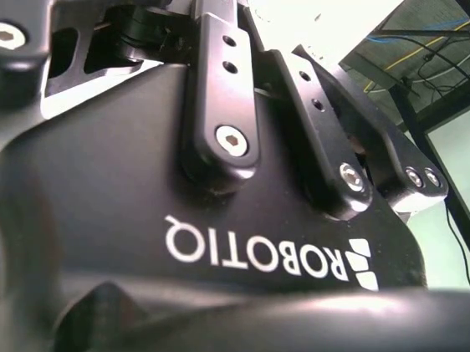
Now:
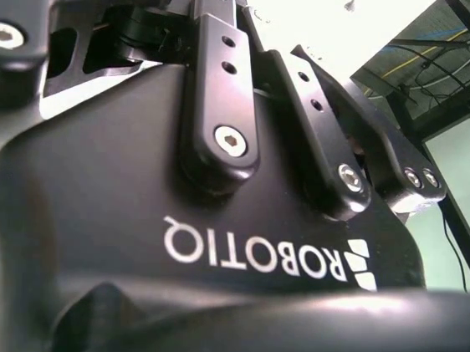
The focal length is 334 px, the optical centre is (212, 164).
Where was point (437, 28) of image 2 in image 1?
[440, 19]
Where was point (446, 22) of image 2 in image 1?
[448, 14]
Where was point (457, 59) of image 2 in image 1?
[460, 52]
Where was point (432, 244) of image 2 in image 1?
[435, 236]
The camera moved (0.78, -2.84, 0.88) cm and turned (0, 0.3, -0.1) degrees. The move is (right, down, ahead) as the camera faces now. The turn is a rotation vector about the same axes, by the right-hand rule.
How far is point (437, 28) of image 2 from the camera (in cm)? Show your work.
Match in image 1: (440, 19)
Lens distortion: too large to triangulate
Depth by eye ≈ 101.4 cm
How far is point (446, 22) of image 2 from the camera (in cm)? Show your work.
Match in image 1: (448, 14)
Lens distortion: small
Corrected for the turn = (448, 14) rotated by (0, -0.3, 0.1) degrees = (446, 15)
Parallax in y = 15 - 22 = -7 px, too small to triangulate
Depth by eye ≈ 100.4 cm
